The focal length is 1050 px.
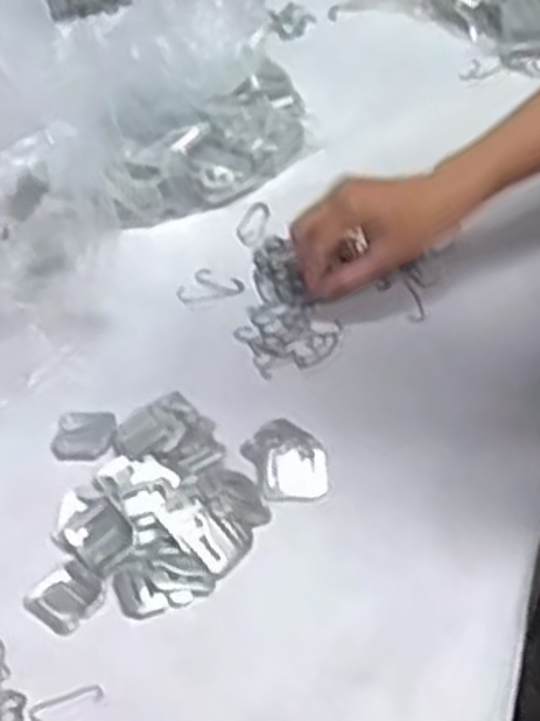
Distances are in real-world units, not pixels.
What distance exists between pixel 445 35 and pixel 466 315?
42.1 centimetres

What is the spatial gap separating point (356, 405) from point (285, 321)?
9.9cm

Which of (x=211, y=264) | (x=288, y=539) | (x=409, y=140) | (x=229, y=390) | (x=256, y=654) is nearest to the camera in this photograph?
(x=256, y=654)

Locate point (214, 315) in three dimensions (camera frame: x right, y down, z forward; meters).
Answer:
(-0.043, -0.034, 0.813)

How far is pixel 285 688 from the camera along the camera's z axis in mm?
574

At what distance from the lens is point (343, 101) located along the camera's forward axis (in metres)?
1.06

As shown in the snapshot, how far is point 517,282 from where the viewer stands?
2.700ft

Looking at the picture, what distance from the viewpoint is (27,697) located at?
570 mm

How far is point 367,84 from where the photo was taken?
107.6 centimetres

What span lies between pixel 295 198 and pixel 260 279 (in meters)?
0.11

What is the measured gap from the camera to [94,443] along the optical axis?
2.337 ft

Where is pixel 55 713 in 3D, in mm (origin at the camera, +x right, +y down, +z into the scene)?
(-120, 197, 564)

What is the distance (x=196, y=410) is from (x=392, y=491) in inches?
5.62

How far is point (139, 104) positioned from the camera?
2.802 ft

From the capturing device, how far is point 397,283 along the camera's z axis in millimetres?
823

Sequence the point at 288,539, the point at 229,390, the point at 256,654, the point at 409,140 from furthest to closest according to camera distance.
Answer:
1. the point at 409,140
2. the point at 229,390
3. the point at 288,539
4. the point at 256,654

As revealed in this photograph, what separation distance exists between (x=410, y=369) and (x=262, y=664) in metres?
0.26

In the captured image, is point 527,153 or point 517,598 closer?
point 517,598

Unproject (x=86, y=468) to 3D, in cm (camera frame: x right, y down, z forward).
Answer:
(-12.3, 7.2, 69.3)

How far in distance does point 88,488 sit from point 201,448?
8.0 centimetres

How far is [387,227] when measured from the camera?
778mm

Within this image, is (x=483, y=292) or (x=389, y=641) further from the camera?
(x=483, y=292)

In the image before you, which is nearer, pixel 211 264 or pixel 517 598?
pixel 517 598
